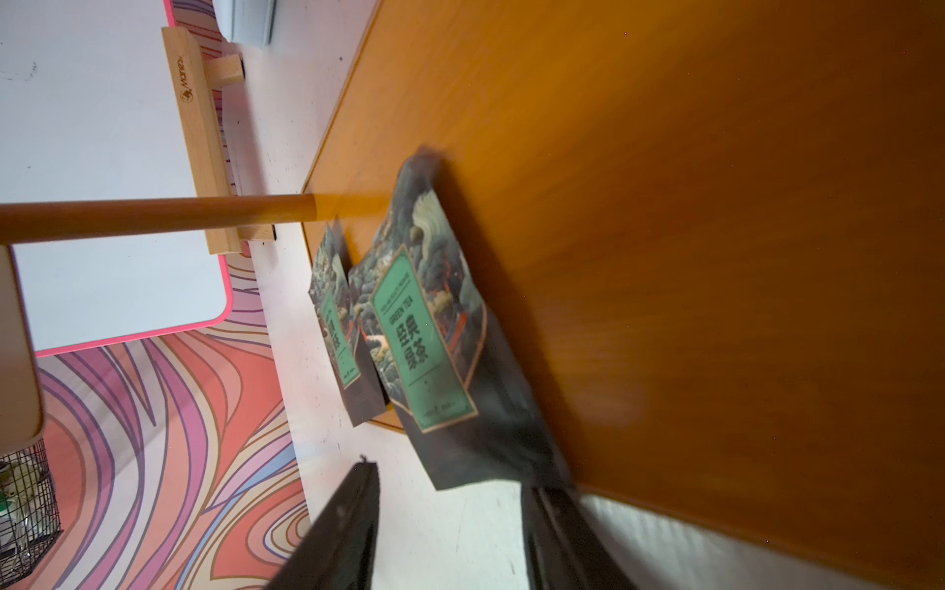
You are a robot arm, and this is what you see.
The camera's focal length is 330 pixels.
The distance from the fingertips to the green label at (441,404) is 2.1 centimetres.
